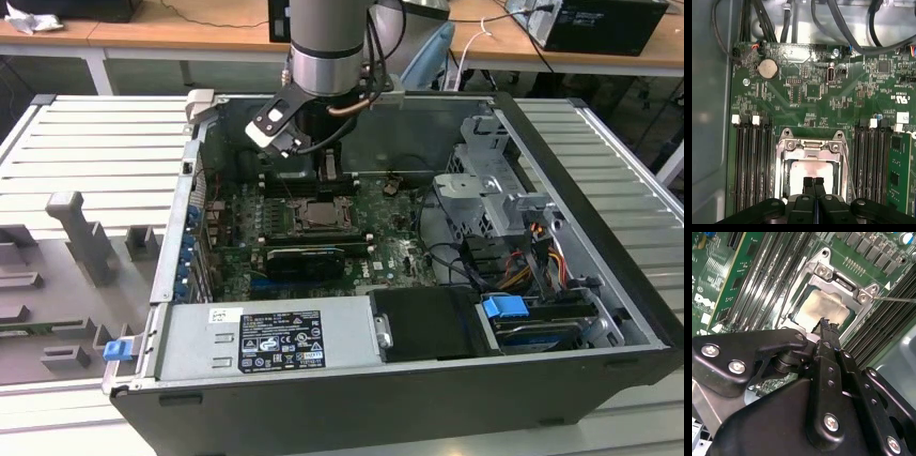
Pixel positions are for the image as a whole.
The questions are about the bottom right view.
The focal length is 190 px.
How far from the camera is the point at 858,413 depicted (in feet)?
0.26

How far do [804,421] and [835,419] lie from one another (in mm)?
11

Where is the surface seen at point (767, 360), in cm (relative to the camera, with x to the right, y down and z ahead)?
(-1.9, 0.9, 9.7)

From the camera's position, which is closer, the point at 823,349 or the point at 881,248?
the point at 823,349

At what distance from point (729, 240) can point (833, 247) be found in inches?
3.27

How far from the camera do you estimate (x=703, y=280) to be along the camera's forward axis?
172 mm

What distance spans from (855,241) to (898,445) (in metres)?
0.15

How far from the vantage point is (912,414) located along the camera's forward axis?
0.09 m

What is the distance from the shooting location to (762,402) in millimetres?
67

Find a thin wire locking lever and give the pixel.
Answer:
[911,300]

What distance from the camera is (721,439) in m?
0.05

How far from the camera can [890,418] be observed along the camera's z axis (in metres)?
0.10

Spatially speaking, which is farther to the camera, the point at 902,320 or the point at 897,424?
the point at 902,320

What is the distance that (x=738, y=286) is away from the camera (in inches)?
6.41

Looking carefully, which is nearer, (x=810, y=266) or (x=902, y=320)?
(x=810, y=266)

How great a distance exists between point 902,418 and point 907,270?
131 millimetres

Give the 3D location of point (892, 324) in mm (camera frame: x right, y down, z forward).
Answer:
(91, -20, 188)

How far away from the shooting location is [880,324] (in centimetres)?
18.8
